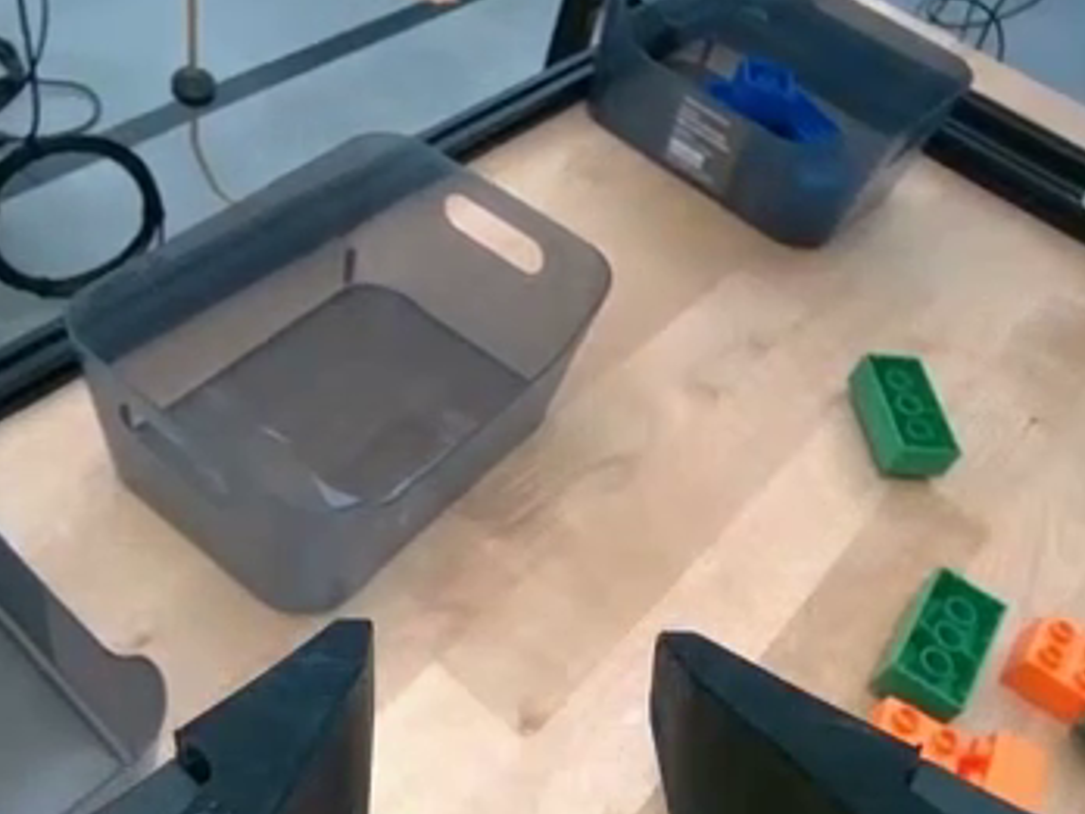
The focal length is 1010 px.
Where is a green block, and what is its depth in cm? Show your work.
Pixel: (911, 444)
Edges: (865, 430), (941, 399)
Size in the image = √((941 − 865)² + (430 − 399)²) = 82 px
True size ≈ 4.3 cm
Distance from the camera = focal length × true size / size in the image = 1010 × 4.3 / 82 = 53.0 cm
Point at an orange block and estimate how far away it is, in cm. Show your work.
Pixel: (1058, 662)
Edges: (1035, 704), (1080, 633)
Size in the image = √((1080 − 1035)² + (704 − 633)²) = 84 px
True size ≈ 3.6 cm
Distance from the camera = focal length × true size / size in the image = 1010 × 3.6 / 84 = 43.3 cm
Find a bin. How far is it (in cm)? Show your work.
Pixel: (332, 347)
Edges: (150, 505), (501, 190)
Size in the image = √((501 − 150)² + (505 − 190)²) = 472 px
True size ≈ 20.7 cm
Distance from the camera = focal length × true size / size in the image = 1010 × 20.7 / 472 = 44.3 cm
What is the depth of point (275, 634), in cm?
39.6
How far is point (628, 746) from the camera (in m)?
0.388
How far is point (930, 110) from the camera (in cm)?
63.1
